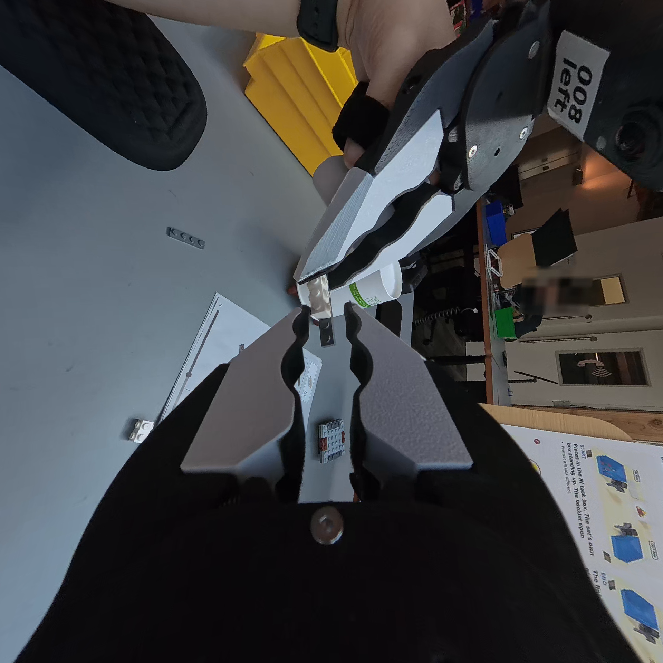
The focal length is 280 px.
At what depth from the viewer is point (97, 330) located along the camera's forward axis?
0.20 metres

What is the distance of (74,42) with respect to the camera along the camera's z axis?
0.646 feet

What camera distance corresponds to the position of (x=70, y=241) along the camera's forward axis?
0.647 feet

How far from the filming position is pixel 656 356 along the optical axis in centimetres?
330.9

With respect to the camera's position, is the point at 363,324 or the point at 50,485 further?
the point at 50,485

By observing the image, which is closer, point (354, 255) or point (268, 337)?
point (268, 337)

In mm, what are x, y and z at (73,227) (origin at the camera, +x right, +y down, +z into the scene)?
(-185, -74, 199)

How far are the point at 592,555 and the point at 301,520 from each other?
0.45 metres

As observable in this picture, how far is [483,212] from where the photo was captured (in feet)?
6.65

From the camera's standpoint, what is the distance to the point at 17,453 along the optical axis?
0.550 ft

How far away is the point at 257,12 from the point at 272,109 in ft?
0.62

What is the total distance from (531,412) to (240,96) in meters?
0.56

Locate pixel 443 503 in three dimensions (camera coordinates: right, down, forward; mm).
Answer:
(23, 35, 57)

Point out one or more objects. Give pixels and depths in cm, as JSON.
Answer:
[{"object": "dark plate", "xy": [327, 333], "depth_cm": 15.9}, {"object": "brick", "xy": [319, 294], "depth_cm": 15.3}]

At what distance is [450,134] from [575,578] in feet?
0.54

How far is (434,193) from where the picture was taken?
15.7cm

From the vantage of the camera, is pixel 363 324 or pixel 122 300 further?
pixel 122 300

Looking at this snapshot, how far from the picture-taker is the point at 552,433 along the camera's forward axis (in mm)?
373
